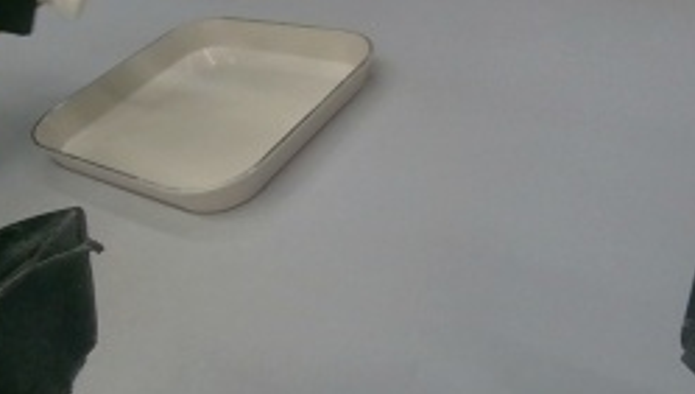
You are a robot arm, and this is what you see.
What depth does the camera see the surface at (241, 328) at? 21.6 cm
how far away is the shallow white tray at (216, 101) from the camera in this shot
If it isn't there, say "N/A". 34.4 cm
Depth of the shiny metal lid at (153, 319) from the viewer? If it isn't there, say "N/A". N/A
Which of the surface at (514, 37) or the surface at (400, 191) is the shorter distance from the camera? The surface at (400, 191)
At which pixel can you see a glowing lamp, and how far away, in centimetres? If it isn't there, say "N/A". N/A
